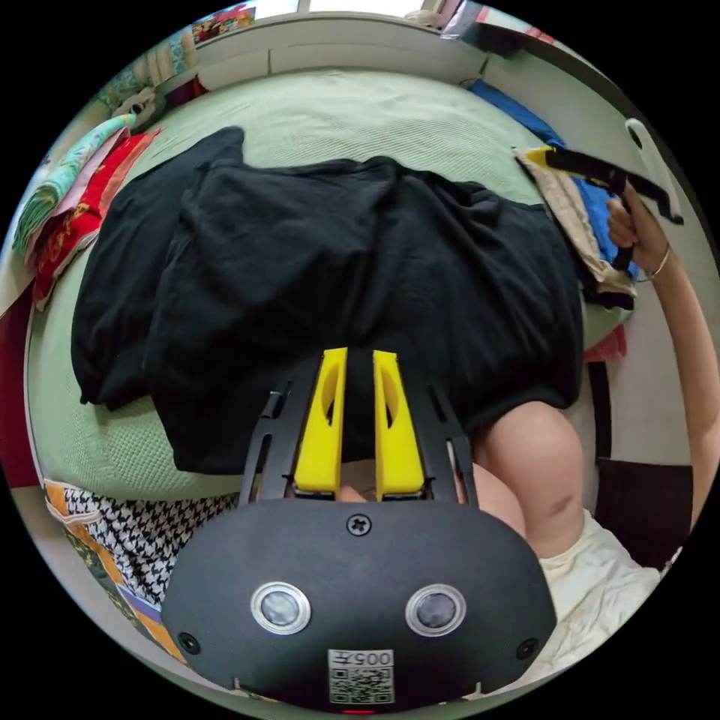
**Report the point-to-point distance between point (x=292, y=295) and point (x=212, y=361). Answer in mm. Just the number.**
107

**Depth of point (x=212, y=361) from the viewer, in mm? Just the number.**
183

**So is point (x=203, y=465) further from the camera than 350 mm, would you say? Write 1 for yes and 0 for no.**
0

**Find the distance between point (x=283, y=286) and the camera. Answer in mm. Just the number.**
194

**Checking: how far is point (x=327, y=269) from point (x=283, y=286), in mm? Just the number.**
50

